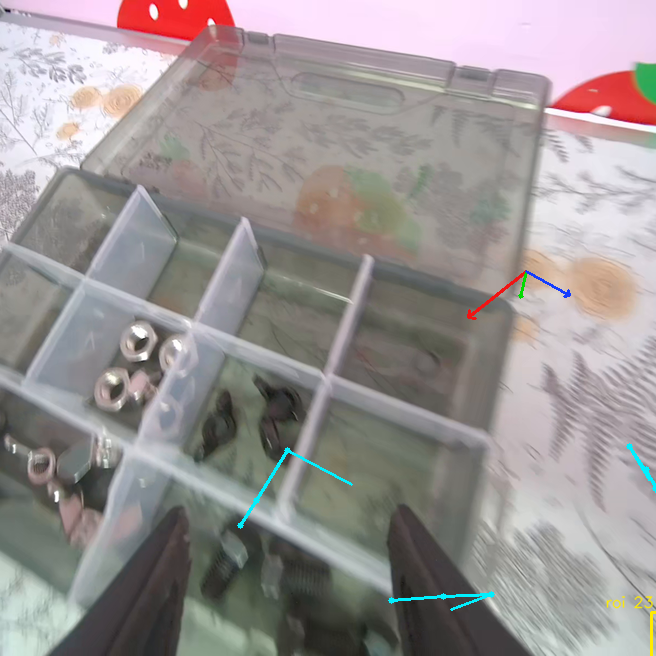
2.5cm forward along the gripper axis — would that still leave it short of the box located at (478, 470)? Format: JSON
{"value": true}
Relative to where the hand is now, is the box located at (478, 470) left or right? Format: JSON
{"value": "right"}
